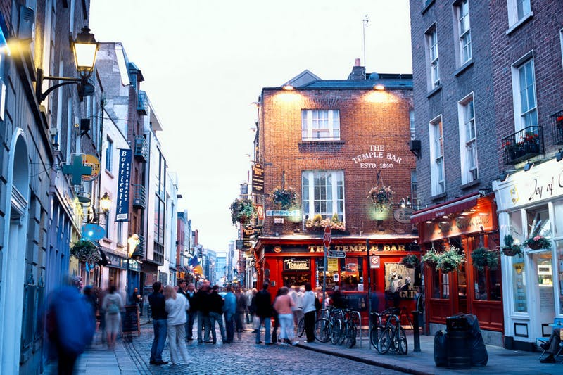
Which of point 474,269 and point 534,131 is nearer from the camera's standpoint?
point 534,131

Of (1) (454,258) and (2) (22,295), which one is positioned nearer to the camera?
(2) (22,295)

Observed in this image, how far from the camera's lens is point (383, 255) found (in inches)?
1222

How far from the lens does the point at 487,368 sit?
1255 cm

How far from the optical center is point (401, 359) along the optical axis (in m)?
14.2

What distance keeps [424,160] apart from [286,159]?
10.4 meters

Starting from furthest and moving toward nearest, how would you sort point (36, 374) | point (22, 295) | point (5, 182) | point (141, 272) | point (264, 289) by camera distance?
point (141, 272) → point (264, 289) → point (36, 374) → point (22, 295) → point (5, 182)

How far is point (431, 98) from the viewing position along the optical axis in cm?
2164

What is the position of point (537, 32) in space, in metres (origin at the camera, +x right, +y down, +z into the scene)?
(5.88, -3.56, 15.17)

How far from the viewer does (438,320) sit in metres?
21.1

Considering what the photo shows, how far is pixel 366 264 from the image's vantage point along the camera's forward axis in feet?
101

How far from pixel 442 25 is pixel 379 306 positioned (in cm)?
1396

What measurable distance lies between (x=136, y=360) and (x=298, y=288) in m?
15.9

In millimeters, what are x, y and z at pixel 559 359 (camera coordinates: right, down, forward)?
(5558, 3429, 13188)

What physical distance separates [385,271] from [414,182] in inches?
178

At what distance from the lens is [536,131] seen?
1499cm

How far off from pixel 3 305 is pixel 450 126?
1498 cm

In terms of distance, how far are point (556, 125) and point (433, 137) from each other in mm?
7633

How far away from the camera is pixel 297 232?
31.2 metres

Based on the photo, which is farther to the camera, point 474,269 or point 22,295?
point 474,269

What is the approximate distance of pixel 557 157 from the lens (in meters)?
13.9

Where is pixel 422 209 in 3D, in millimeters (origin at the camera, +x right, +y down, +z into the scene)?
(4787, 740, 22406)

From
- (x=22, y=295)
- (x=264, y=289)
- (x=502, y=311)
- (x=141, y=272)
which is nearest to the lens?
(x=22, y=295)
